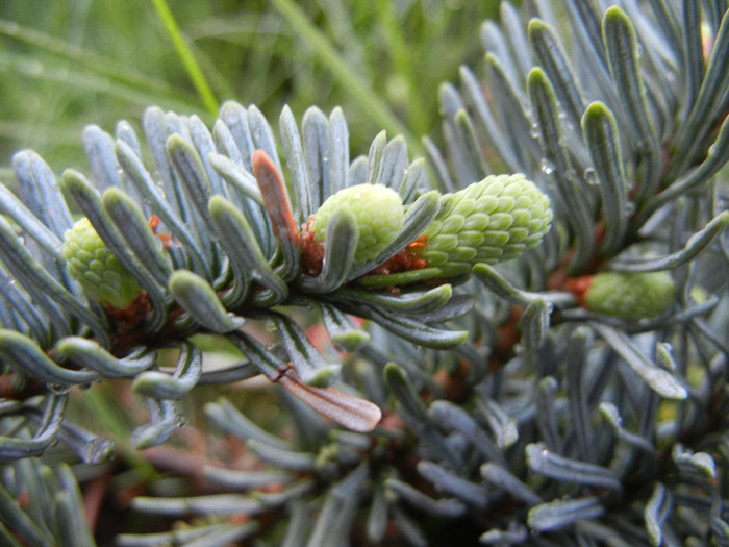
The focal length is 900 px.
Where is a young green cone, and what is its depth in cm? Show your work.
Pixel: (486, 224)
Edges: (420, 256), (546, 195)
Size in pixels = √((546 − 420)² + (256 − 195)²) = 140 px
Physical size ≈ 1.9 cm
Depth = focal length × physical size ÷ size in pixels = 900 × 1.9 ÷ 140 = 12.2 cm
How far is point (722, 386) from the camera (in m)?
0.155
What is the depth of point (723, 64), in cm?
13.2
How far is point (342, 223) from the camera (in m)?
0.107
